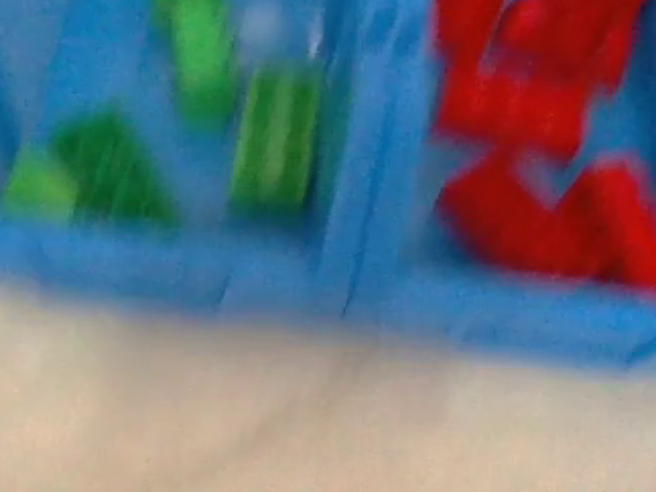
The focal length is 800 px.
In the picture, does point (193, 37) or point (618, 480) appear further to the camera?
point (193, 37)

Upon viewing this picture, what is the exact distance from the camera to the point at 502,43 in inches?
15.48

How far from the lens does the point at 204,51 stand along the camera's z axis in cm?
34.4

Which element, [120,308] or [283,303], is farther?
[120,308]

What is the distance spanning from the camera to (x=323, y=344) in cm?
32.3

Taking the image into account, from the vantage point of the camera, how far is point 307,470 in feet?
0.978

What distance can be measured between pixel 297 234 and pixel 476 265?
0.252 ft

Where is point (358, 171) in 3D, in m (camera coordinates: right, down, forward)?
(0.009, -0.023, 0.250)

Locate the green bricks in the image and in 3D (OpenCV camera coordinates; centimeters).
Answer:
[191, 104], at (-6.0, -6.2, 34.8)

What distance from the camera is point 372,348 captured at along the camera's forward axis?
0.326 m

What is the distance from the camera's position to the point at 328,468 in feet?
0.982

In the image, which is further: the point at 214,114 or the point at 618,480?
the point at 214,114

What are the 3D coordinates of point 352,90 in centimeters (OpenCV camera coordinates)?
(0.7, -4.8, 25.1)

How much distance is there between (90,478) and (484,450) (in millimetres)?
151

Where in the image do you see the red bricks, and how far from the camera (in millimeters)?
[545, 104], 371 millimeters

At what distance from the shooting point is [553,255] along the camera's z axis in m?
0.330

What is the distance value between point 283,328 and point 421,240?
73 mm

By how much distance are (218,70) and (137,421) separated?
15.2cm

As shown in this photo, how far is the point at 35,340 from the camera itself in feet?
1.000
